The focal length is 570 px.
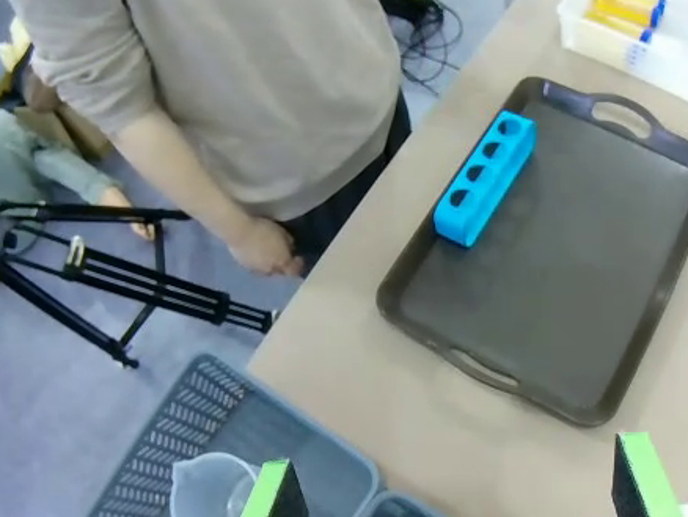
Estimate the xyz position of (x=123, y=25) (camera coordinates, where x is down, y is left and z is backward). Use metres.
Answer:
(-0.242, 0.232, -0.531)

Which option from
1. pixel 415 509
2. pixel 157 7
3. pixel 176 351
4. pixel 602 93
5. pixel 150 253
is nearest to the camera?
pixel 415 509

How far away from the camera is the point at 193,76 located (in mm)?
605

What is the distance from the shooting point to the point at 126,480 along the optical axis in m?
0.524

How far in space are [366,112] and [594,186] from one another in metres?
0.318

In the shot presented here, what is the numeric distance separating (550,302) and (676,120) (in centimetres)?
33.3

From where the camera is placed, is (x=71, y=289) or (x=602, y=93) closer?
(x=602, y=93)

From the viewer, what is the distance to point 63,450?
170.7 centimetres

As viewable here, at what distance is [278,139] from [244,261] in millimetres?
221

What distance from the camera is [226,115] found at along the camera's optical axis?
0.659m

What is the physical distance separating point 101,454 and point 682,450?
66.63 inches

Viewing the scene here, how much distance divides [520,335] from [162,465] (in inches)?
16.26

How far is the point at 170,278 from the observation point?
1.471 m

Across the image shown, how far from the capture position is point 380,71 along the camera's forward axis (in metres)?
0.768

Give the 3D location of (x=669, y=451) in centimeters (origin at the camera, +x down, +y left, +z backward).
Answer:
(19.8, -33.7, -50.1)

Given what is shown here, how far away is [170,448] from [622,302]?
51.8cm

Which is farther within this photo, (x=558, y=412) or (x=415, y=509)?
(x=558, y=412)

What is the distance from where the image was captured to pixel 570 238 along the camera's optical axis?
2.061 feet

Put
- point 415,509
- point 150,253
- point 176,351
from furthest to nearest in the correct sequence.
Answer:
1. point 150,253
2. point 176,351
3. point 415,509

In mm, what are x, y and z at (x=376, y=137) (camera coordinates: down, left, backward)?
(-176, -45, -818)

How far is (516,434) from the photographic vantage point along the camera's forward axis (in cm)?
55.3

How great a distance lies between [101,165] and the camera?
2.275m

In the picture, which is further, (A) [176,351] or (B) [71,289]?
(B) [71,289]
